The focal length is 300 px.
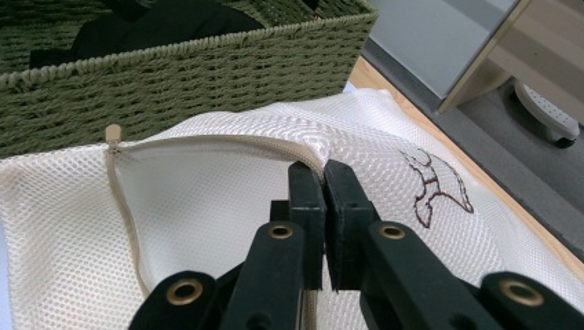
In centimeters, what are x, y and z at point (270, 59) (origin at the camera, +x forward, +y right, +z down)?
(28.9, -2.0, -10.1)

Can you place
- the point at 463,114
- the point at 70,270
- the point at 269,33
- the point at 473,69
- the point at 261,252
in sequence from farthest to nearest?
the point at 463,114 → the point at 473,69 → the point at 269,33 → the point at 70,270 → the point at 261,252

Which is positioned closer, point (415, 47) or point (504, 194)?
point (504, 194)

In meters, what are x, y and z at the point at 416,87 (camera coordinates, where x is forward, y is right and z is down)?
(1.443, 0.605, -0.375)

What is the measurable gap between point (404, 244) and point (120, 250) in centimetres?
19.8

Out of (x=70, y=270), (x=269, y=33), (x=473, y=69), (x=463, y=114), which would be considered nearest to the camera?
(x=70, y=270)

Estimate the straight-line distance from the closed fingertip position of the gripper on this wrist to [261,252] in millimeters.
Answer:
52

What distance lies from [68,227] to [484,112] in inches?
67.89

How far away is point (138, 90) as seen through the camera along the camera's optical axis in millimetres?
238

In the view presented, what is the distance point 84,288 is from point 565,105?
4.667 feet

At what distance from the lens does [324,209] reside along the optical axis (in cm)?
8.0

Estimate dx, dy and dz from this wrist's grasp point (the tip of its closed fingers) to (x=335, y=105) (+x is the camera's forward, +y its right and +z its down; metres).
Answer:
(0.257, 0.045, -0.080)

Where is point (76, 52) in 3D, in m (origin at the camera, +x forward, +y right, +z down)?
(0.282, -0.204, -0.106)

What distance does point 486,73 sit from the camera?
1356 millimetres

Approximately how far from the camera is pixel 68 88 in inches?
8.11

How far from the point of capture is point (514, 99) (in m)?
1.590

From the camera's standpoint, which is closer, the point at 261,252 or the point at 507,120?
the point at 261,252

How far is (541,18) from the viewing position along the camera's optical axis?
101.4 cm

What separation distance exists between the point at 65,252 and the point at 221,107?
0.174 metres

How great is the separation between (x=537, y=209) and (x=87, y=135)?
1.481 m

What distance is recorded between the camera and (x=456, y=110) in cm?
144.8

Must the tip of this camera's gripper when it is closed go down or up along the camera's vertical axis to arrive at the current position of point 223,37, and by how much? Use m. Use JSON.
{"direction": "up", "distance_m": 0.110}

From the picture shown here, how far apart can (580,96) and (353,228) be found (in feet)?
4.474

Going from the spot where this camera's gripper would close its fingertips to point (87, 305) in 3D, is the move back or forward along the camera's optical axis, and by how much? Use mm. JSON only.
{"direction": "forward", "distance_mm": 79}

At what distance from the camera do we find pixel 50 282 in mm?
189

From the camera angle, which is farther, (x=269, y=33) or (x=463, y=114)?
(x=463, y=114)

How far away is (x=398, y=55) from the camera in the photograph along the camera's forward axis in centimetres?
146.5
